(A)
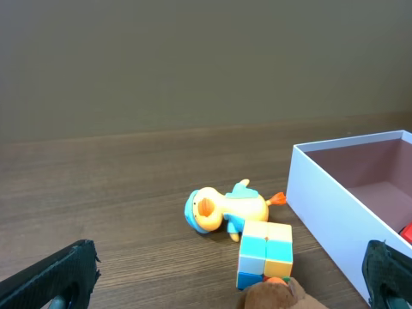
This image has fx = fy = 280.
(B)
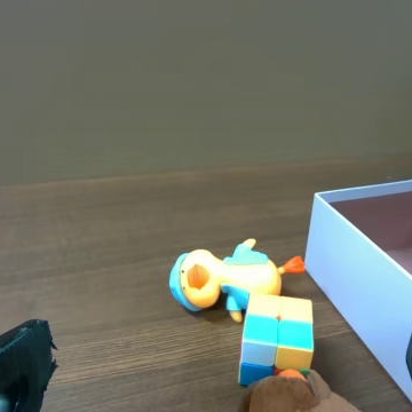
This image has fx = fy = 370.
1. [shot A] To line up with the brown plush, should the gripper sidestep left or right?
right
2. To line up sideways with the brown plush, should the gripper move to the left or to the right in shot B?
right
